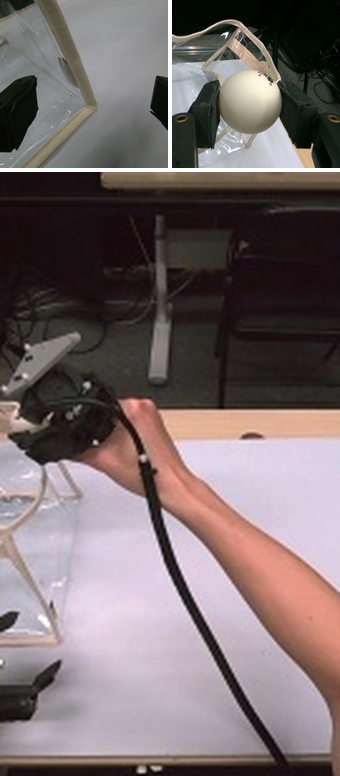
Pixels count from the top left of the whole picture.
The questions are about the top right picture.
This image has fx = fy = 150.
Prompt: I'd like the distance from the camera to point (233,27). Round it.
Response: Looks like 33 cm.

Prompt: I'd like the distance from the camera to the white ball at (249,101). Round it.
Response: Looks like 8 cm.

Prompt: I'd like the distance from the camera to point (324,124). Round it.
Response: Looks like 7 cm.

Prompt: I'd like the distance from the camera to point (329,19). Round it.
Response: Looks like 127 cm.

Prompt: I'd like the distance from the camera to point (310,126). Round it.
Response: Looks like 8 cm.

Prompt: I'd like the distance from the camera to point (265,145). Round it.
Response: Looks like 37 cm.

